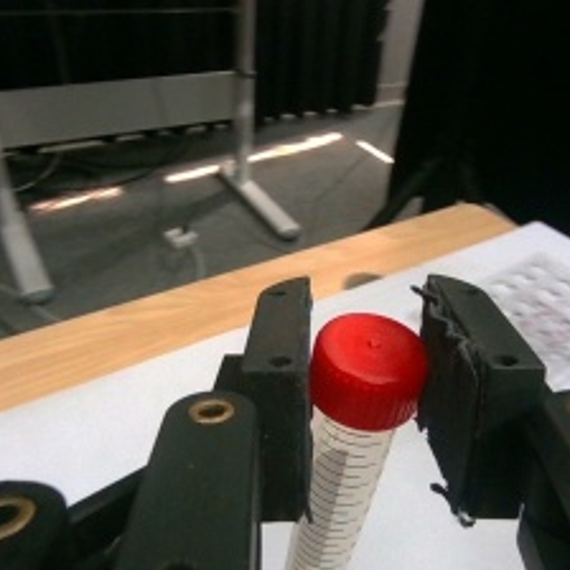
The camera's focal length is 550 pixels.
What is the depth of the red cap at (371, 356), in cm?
10.0
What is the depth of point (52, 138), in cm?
157.1
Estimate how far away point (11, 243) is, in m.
1.53
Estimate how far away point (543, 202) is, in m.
1.34
